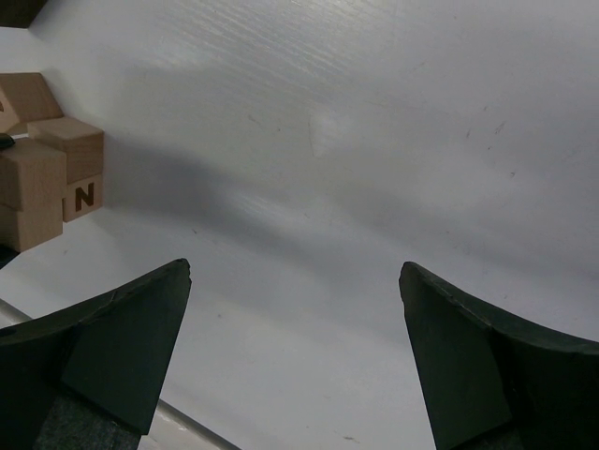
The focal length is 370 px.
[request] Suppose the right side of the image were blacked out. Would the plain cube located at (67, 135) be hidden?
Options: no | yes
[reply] no
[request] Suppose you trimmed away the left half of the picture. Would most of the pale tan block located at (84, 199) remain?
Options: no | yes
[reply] no
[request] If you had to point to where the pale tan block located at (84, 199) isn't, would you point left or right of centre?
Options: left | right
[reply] right
